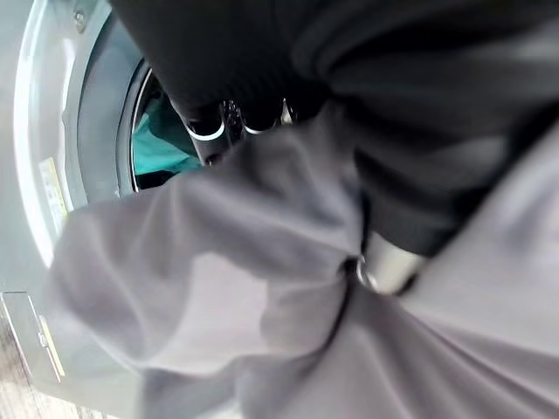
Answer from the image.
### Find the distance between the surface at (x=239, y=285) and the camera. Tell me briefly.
Close to 101 mm.

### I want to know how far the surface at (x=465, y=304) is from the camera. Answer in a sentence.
It's about 80 mm away.

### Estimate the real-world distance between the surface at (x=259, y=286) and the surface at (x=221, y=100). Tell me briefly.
Roughly 65 mm in a straight line.

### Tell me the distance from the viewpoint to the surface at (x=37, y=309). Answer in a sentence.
I'd estimate 331 mm.

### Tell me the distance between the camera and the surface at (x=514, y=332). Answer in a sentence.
The depth is 78 mm.

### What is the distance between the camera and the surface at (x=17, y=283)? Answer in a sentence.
The surface at (x=17, y=283) sits about 334 mm away.

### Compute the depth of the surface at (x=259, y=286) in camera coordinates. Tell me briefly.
Estimated at 100 mm.

